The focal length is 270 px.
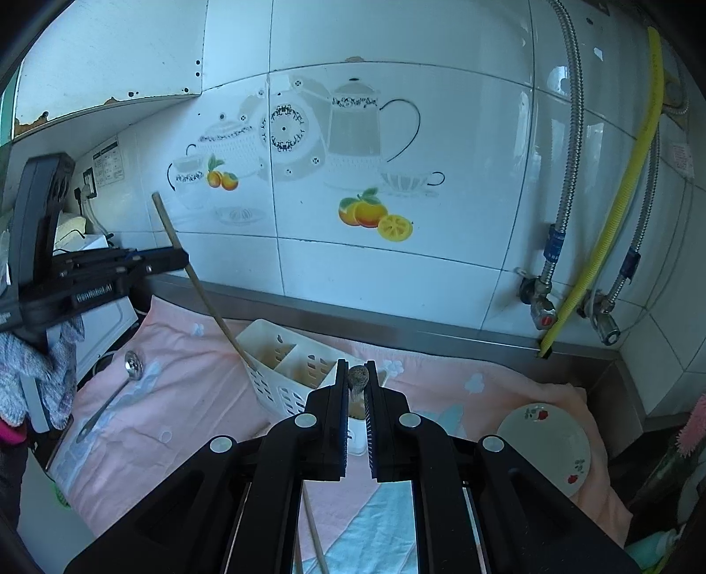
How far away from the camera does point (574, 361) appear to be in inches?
13.54

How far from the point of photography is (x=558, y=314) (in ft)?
1.074

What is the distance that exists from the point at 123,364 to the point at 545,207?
2.588 feet

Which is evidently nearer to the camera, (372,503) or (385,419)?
(385,419)

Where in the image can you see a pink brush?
(695,428)

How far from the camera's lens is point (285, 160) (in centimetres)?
32.2

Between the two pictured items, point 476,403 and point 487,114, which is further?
point 476,403

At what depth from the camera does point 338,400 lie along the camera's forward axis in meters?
0.085

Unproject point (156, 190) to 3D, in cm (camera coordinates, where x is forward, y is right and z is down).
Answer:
(39.6, -38.2, -21.4)

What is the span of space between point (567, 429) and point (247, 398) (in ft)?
1.791

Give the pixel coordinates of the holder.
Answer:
(282, 366)

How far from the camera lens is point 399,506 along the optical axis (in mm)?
278

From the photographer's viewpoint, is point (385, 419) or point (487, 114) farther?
point (487, 114)

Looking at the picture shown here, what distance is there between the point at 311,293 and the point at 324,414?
370 millimetres

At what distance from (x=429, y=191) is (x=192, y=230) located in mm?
411

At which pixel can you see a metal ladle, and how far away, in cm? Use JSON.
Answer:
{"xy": [133, 366], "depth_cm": 40.4}

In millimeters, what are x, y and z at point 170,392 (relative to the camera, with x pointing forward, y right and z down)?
(394, -332, 168)

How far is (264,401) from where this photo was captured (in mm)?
380

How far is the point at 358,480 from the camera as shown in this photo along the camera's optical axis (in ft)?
1.021

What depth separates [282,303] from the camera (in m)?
0.446
